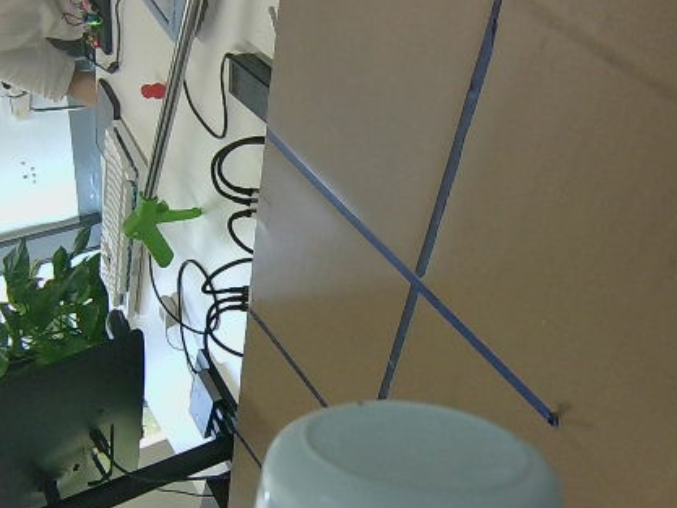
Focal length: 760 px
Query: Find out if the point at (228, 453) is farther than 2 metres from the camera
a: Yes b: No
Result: b
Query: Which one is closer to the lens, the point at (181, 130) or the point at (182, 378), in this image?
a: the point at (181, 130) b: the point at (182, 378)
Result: a
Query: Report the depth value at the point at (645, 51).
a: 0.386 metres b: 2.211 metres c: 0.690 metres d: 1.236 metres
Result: a
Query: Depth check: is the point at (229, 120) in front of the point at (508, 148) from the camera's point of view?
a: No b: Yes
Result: a
